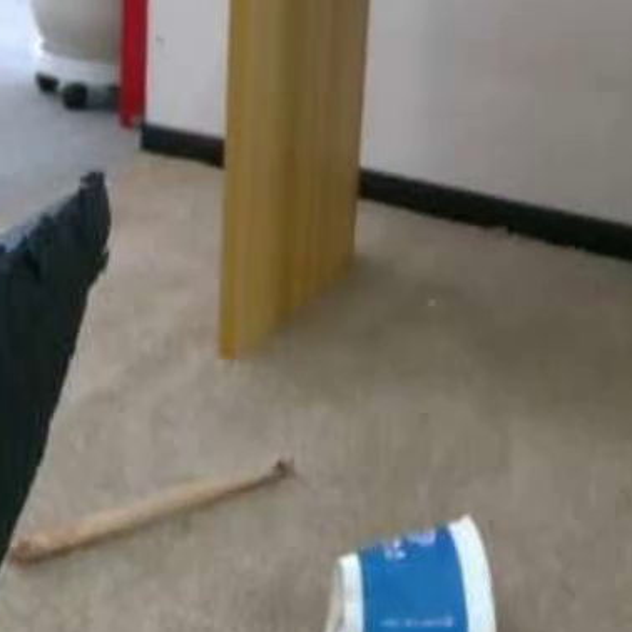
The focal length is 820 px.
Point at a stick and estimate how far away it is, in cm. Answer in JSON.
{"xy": [149, 510], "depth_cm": 71.3}
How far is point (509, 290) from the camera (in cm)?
128.1
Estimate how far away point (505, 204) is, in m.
1.515
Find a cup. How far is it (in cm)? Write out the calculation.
Location: (412, 601)
Endpoints: (329, 602), (493, 596)
Size in the image = √((493 − 329)² + (602 − 596)²) = 164 px
Actual size ≈ 12.2 cm
Distance from the camera = focal length × actual size ÷ size in the image = 820 × 12.2 ÷ 164 = 61.0 cm
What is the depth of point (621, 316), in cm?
123.0
